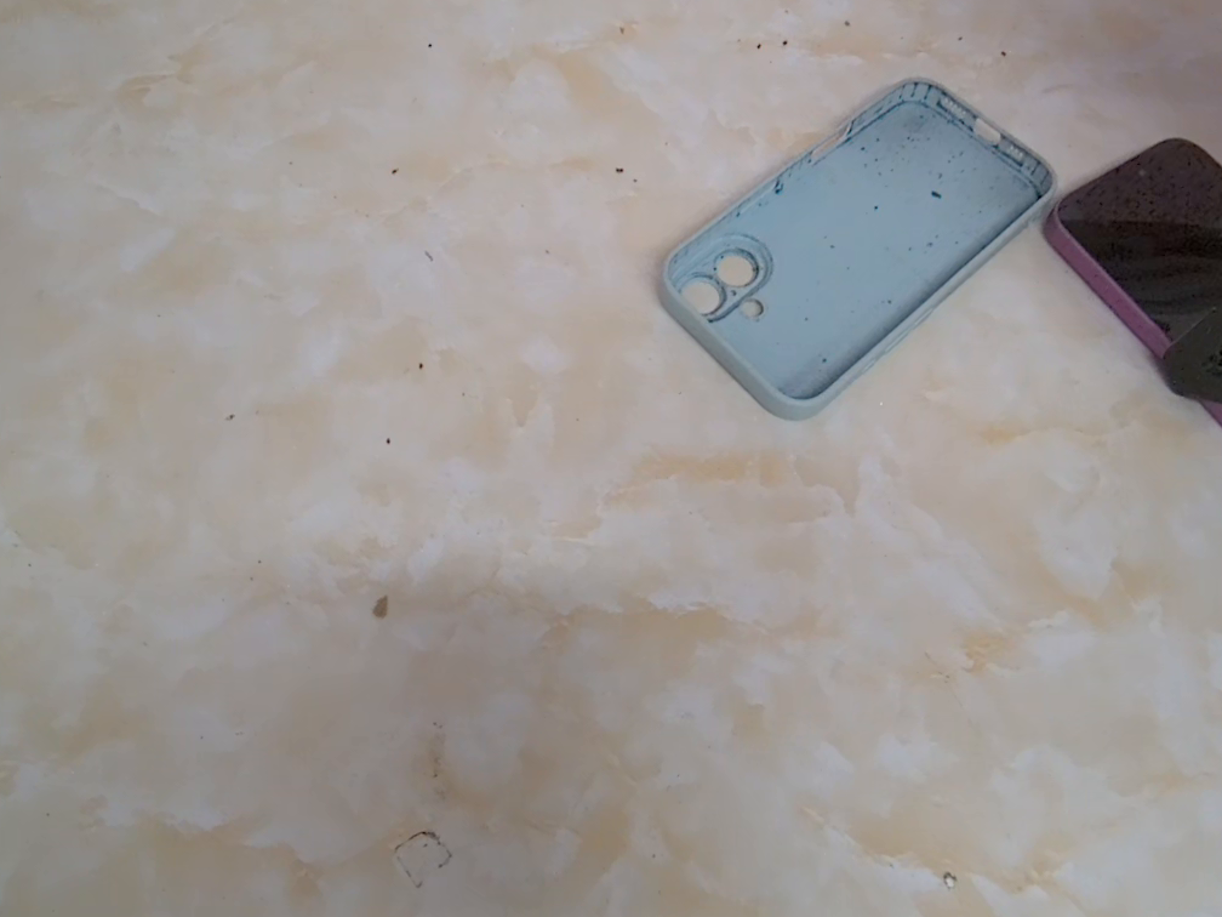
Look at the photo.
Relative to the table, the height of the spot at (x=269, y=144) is 0.0 cm.
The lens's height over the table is 23.3 cm.
